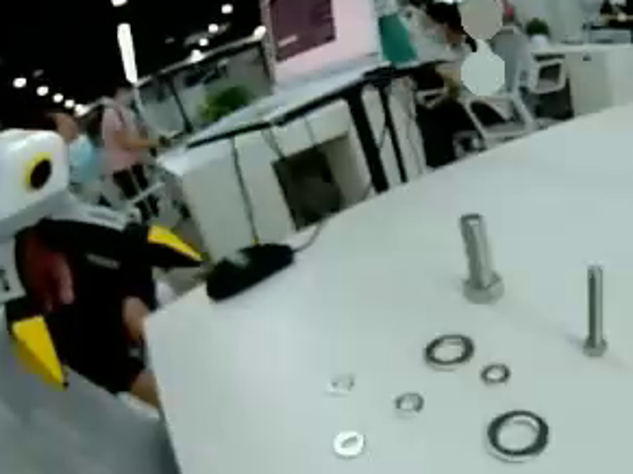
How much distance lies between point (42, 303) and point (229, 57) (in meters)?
3.968

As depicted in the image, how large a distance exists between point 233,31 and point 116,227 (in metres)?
4.294

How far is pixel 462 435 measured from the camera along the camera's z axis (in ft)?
0.743

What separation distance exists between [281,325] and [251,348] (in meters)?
0.033

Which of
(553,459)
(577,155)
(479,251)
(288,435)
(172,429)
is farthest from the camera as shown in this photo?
(577,155)

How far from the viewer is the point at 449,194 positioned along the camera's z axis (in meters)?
0.531

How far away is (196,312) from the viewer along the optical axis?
43.8cm

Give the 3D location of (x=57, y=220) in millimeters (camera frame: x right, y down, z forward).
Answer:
(-178, -21, 286)

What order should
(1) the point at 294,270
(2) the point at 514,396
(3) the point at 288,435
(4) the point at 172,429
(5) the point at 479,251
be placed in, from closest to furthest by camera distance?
(2) the point at 514,396
(3) the point at 288,435
(4) the point at 172,429
(5) the point at 479,251
(1) the point at 294,270

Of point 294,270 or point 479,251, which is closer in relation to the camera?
point 479,251

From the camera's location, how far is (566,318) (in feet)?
0.944

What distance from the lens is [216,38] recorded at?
4.045 m

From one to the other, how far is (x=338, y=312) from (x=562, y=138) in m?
0.509

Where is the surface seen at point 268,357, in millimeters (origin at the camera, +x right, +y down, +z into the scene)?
(-37, 90, 341)

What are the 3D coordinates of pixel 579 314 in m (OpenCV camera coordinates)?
(0.186, 0.047, 0.287)

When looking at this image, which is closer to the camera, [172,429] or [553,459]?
[553,459]

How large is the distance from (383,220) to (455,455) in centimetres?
31.8

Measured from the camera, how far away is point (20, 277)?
0.270m

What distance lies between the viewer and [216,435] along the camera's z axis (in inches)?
11.07

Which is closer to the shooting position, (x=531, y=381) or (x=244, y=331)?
(x=531, y=381)

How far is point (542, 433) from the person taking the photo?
0.210m

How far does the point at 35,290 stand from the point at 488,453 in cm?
30.4

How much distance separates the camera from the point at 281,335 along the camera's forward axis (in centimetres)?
36.2
